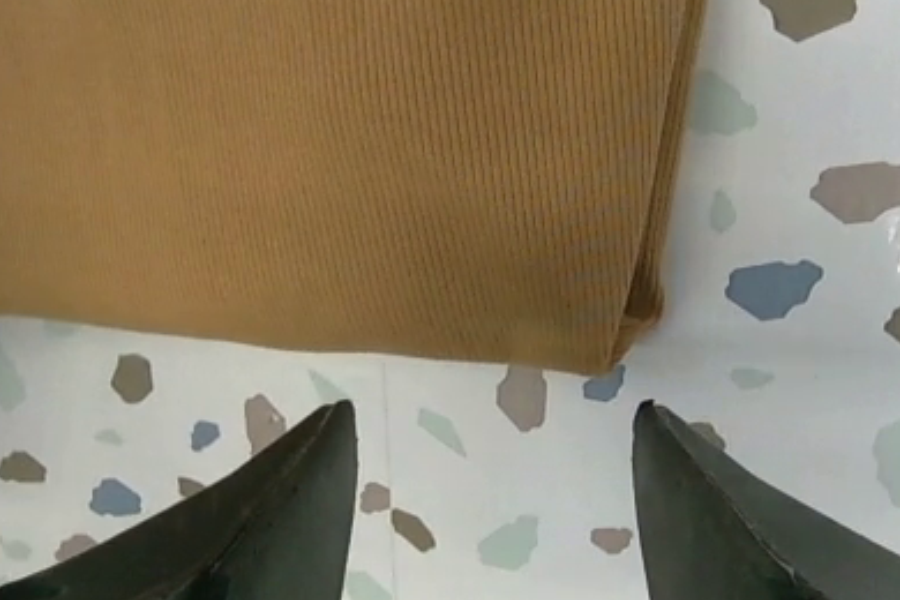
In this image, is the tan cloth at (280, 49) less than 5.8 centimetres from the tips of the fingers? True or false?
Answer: false
